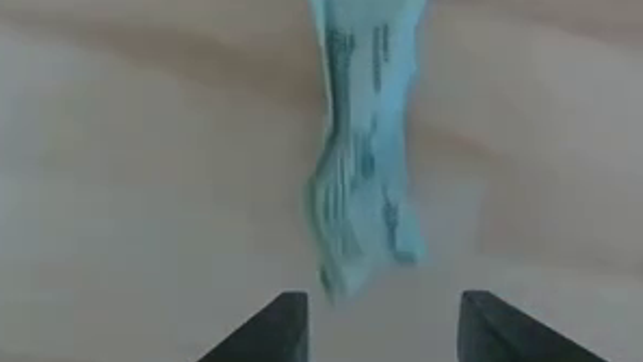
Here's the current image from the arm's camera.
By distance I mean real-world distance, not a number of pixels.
distance from pixel (418, 274) to pixel (154, 35)? Reply in plain English.
Estimated: 6.5 centimeters.
How far is pixel (271, 79) from me, looking through this camera? Reply in plain English.
Approximately 12.3 centimeters.
What depth does the camera see pixel (154, 35) at? Reply in plain English.
Pixel (154, 35) sits about 11.9 centimeters away.
Camera-to-pixel (442, 33) range? Reply in plain English.
The camera is 12.4 centimeters from pixel (442, 33).
Is pixel (185, 185) out past 8.4 centimeters from the camera? (yes/no)
yes
